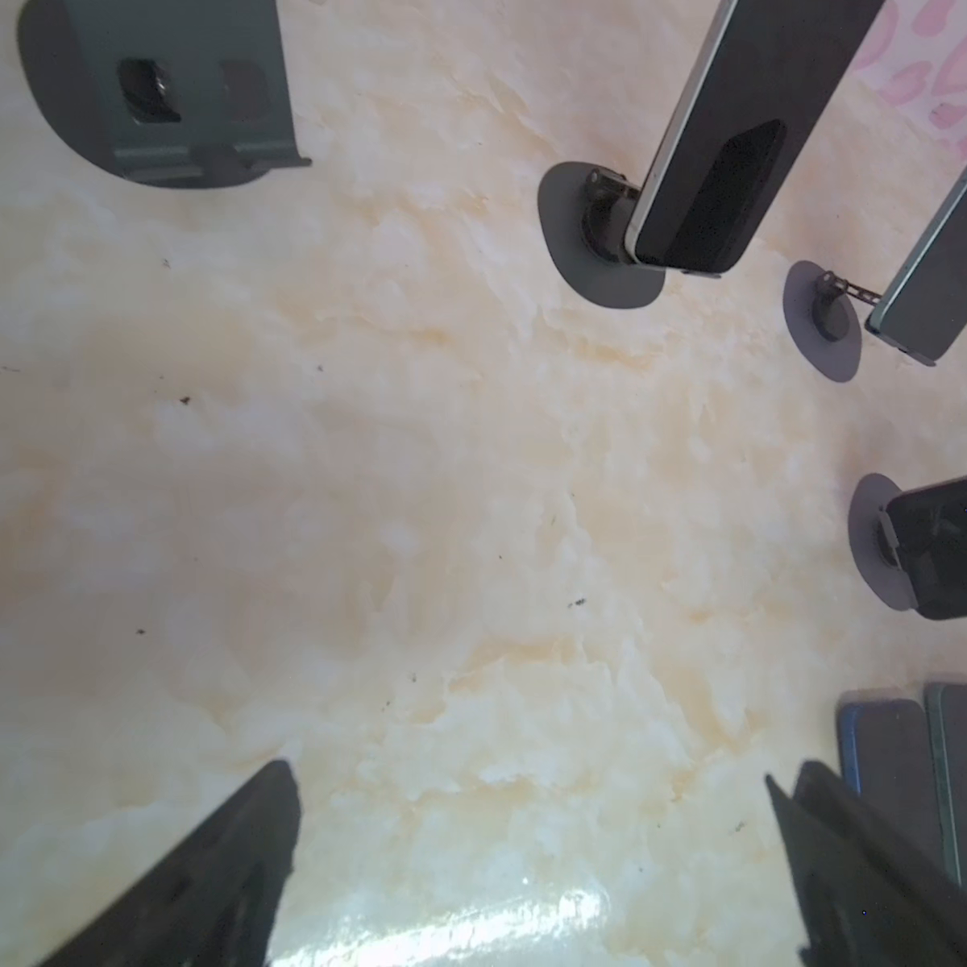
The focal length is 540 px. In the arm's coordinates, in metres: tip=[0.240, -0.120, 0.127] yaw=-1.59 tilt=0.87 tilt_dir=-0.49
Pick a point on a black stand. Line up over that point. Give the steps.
Black stand: pixel (589, 196)
Where the gripper would land: (374, 723)
Error right in the picture: about 0.095 m
Error up in the picture: about 0.251 m
Picture right, in the arm's axes = (cos(yaw), sin(yaw)) = (cos(-1.59), sin(-1.59)) = (-0.019, -1.000)
Picture up, in the arm's axes = (-sin(yaw), cos(yaw)) = (1.000, -0.019)
Move = error right * picture right + error up * picture up = 0.095 * (-0.019, -1.000) + 0.251 * (1.000, -0.019) = (0.249, -0.100) m
Goal = tip + move = (0.240, -0.120) + (0.249, -0.100) = (0.489, -0.220) m
Length of the move = sqrt(0.249^2 + (-0.100)^2) = 0.268 m
Already lined up (within 0.02 m)? 0.268 >= 0.02, so no
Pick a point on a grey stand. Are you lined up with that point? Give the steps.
Grey stand: pixel (885, 578)
Where the gripper would land: (374, 723)
Error right in the picture: about 0.326 m
Error up in the picture: about 0.065 m
Picture right, in the arm's axes = (cos(yaw), sin(yaw)) = (cos(-1.59), sin(-1.59)) = (-0.019, -1.000)
Picture up, in the arm's axes = (-sin(yaw), cos(yaw)) = (1.000, -0.019)
Move = error right * picture right + error up * picture up = 0.326 * (-0.019, -1.000) + 0.065 * (1.000, -0.019) = (0.059, -0.327) m
Goal = tip + move = (0.240, -0.120) + (0.059, -0.327) = (0.299, -0.447) m
Length of the move = sqrt(0.059^2 + (-0.327)^2) = 0.332 m
Lined up (within 0.02 m)? 0.332 >= 0.02, so no
